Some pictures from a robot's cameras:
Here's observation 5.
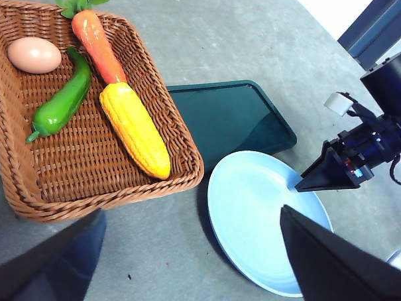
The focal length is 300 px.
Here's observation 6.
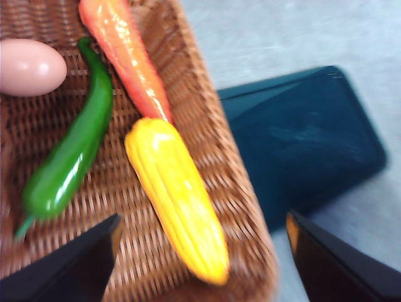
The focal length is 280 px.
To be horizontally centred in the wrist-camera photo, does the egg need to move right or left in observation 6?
right
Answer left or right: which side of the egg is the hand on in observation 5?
right
